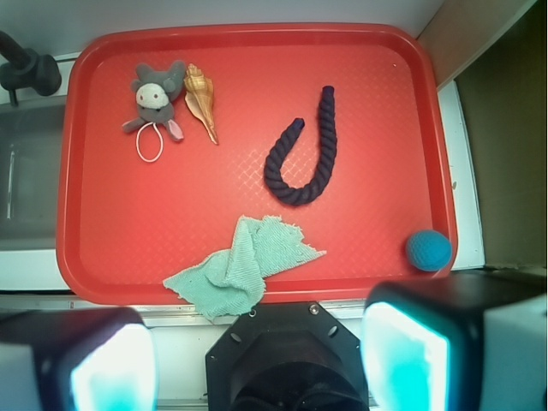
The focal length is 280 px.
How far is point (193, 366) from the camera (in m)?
0.278
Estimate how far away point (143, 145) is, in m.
0.302
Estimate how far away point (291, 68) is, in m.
0.316
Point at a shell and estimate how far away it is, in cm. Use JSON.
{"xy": [201, 100], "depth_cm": 28.3}
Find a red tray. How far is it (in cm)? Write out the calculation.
Location: (111, 240)
Endpoints: (61, 168), (446, 158)
Apparent size = √((446 - 61)² + (168 - 158)²) = 385 px
True size ≈ 40.4 cm
Depth = focal length × true size / apparent size = 280 × 40.4 / 385 = 29.4 cm
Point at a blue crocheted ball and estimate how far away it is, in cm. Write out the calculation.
Location: (428, 250)
Endpoints: (406, 250), (452, 250)
Apparent size = 452 - 406 = 46 px
True size ≈ 4.3 cm
Depth = focal length × true size / apparent size = 280 × 4.3 / 46 = 26.2 cm
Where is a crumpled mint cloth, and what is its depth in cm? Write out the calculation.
Location: (243, 265)
Endpoints: (193, 304), (295, 225)
Apparent size = √((295 - 193)² + (304 - 225)²) = 129 px
True size ≈ 12.6 cm
Depth = focal length × true size / apparent size = 280 × 12.6 / 129 = 27.3 cm
